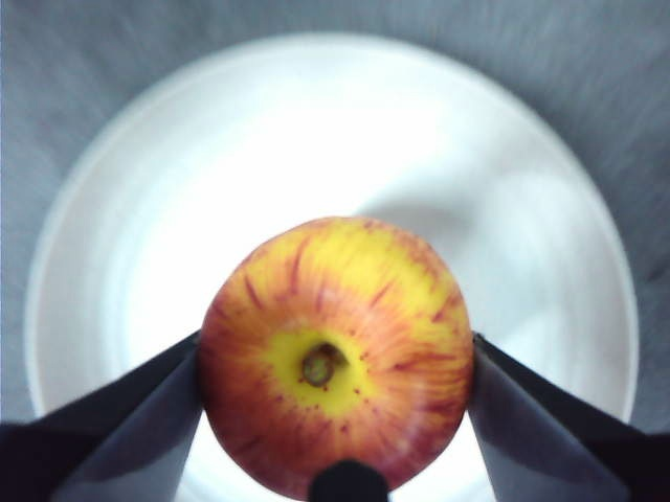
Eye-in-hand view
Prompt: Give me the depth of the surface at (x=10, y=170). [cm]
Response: Its depth is about 19.6 cm.

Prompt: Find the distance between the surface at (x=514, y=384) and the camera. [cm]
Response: I'd estimate 10.0 cm.

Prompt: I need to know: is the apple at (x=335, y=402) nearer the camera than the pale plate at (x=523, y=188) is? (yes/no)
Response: Yes

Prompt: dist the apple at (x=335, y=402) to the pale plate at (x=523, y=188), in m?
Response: approx 0.102 m

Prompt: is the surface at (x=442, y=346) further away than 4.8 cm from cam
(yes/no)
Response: Yes

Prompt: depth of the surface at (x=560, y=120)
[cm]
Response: It's roughly 17.2 cm from the lens.

